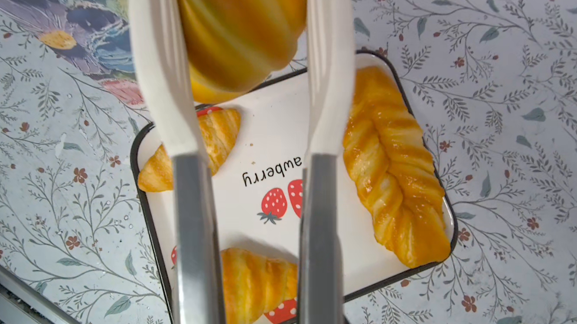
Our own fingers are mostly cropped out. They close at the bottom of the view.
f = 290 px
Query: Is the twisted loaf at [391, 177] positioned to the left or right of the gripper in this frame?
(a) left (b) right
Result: b
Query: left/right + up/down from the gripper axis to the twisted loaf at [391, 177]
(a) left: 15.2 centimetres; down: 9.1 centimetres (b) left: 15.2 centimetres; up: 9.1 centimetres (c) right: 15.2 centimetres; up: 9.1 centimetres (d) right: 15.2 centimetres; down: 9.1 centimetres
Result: d
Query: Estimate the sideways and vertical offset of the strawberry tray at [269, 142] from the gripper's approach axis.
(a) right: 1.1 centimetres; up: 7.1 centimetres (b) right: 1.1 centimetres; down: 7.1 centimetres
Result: b
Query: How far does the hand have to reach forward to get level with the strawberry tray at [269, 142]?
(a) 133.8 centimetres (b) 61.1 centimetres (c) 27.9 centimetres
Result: c
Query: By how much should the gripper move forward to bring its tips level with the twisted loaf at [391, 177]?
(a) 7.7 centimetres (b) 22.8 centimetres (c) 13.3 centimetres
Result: b
